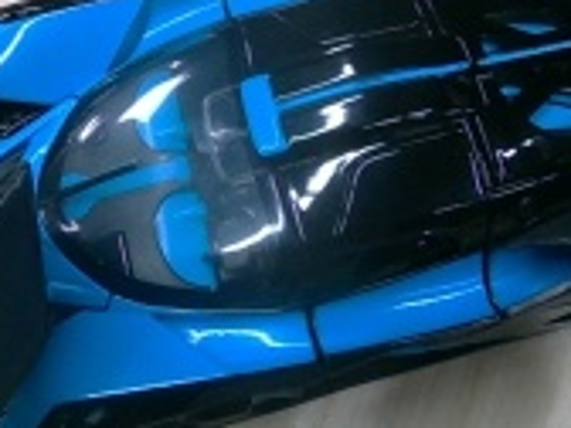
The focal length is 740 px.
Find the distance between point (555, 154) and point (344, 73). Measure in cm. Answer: ~3 centimeters.
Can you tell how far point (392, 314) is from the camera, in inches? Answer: ~3 inches.
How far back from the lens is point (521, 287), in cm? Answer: ~9 centimeters.
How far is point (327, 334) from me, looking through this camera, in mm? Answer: ~89 millimeters.
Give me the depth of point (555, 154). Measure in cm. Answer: ~9 centimeters.
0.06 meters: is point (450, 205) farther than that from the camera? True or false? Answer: True.
